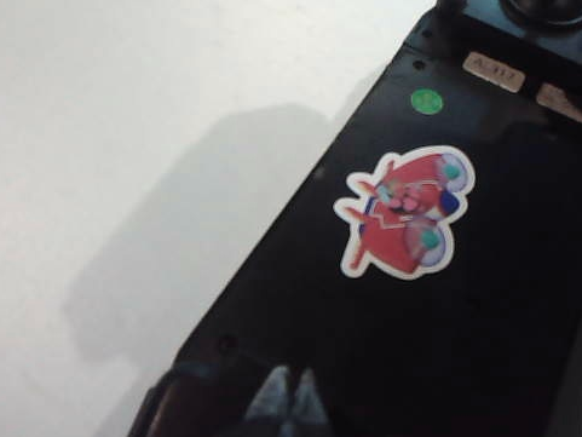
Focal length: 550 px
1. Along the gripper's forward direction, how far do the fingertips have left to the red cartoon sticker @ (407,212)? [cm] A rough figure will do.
6 cm forward.
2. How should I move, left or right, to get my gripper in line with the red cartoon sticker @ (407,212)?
My answer: right.
